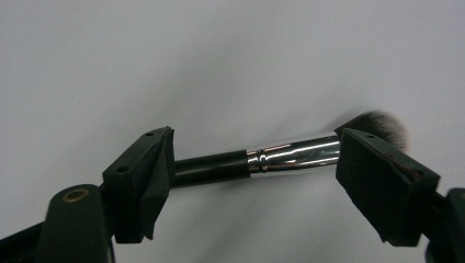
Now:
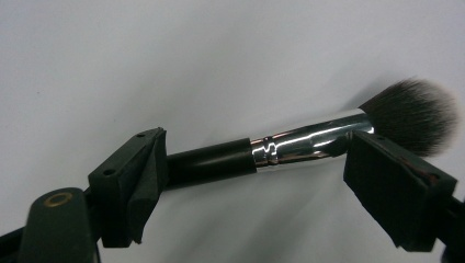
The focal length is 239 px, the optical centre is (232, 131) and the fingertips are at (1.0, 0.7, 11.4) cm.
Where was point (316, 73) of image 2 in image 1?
[303, 99]
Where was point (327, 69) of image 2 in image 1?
[312, 96]
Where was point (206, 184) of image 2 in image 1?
[208, 185]
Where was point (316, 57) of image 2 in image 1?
[303, 86]
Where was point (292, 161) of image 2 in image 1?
[279, 170]
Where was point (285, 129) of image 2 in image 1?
[275, 145]
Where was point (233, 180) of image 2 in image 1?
[231, 183]
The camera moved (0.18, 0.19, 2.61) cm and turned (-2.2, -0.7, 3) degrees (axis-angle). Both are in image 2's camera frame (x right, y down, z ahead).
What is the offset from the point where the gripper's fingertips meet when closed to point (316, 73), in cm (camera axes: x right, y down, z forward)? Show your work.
In image 1: (303, 99)
Lens distortion: small
Corrected for the turn = (303, 99) rotated by (2.2, 0.7, -3) degrees = (305, 86)
Shift in y = 86 - 73 = 13 px
Pixels from centre = 86 - 131 = -45 px
Depth = (focal length · move down - pixels from centre · move ahead) / shift = (239 · 0.19 - (-45) · 2.61) / 13 = (45.41 - (-117.45)) / 13 = 162.86 / 13 = 12.5 cm
Right of the camera = (x - centre x) · depth / focal length = (316 - 232) · 12.5 / 239 = 4.4 cm
Down from the camera = (y - centre y) · depth / focal length = (73 - 131) · 12.5 / 239 = -3.0 cm
From the fingertips = (right, down, depth) - fingertips = (4.4, -3.0, 12.5) - (1.0, 0.7, 11.4) = (3.4, -3.7, 1.1) cm
Would the fingertips close on that exact spot? no
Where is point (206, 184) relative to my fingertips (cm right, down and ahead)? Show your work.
In image 1: (208, 185)
Lens distortion: small
Corrected for the turn = (208, 185) rotated by (2.2, 0.7, -3) degrees = (214, 176)
Shift in x = 214 - 206 = 8 px, too small to triangulate
Estimated depth ≈ 12.1 cm
Right of the camera = (x - centre x) · depth / focal length = (206 - 232) · 12.1 / 239 = -1.3 cm
Down from the camera = (y - centre y) · depth / focal length = (184 - 131) · 12.1 / 239 = 2.7 cm
From the fingertips = (right, down, depth) - fingertips = (-1.3, 2.7, 12.1) - (1.0, 0.7, 11.4) = (-2.3, 2.0, 0.7) cm
Would the fingertips close on that exact spot? no
